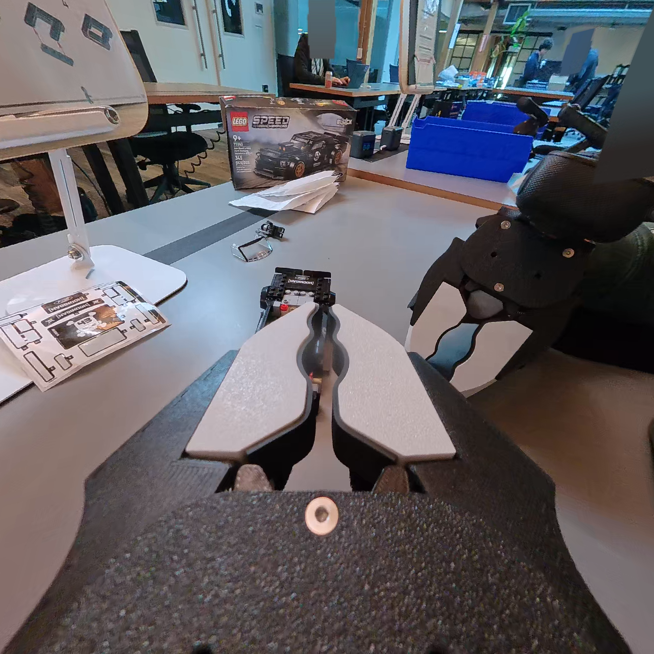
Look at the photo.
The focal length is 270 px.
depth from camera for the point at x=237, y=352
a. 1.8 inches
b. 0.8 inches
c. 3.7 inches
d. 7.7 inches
c. 3.7 inches
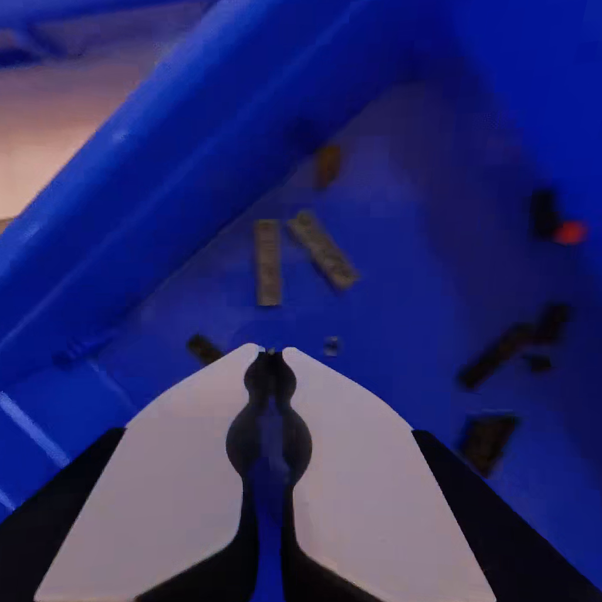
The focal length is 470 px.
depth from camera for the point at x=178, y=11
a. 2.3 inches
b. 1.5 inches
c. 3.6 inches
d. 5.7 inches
d. 5.7 inches
